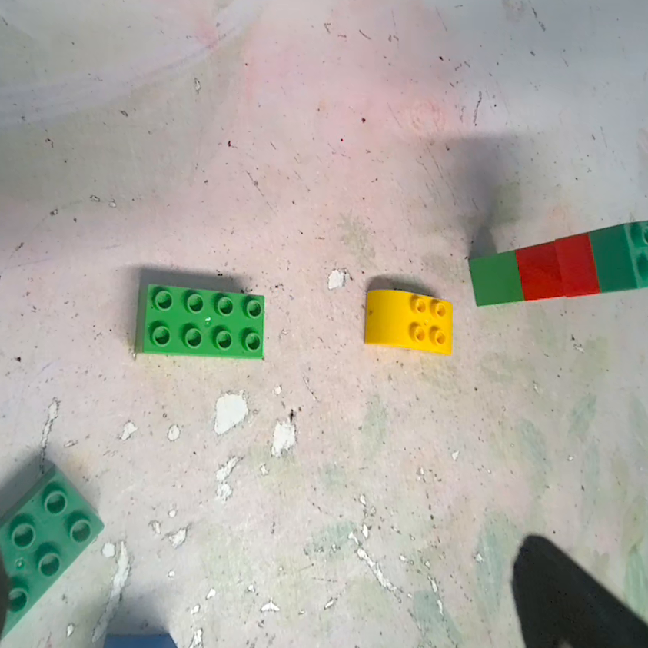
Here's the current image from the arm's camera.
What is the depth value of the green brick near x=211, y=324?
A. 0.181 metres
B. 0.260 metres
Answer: B
